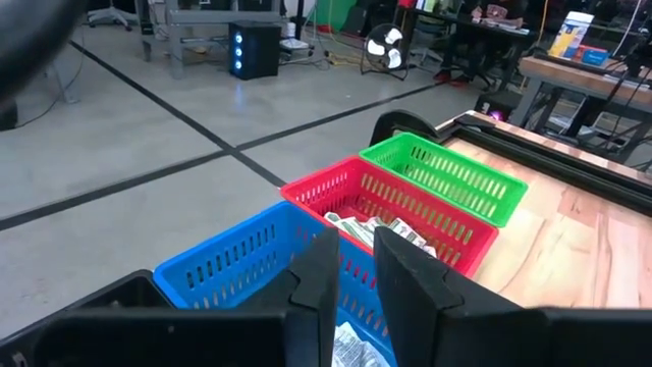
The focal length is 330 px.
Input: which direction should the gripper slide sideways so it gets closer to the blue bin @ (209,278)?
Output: Left.
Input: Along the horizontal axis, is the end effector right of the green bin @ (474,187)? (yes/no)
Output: No.
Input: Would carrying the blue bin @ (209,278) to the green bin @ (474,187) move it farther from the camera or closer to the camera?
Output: Farther.
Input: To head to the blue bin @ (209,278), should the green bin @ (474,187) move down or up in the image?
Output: Down.
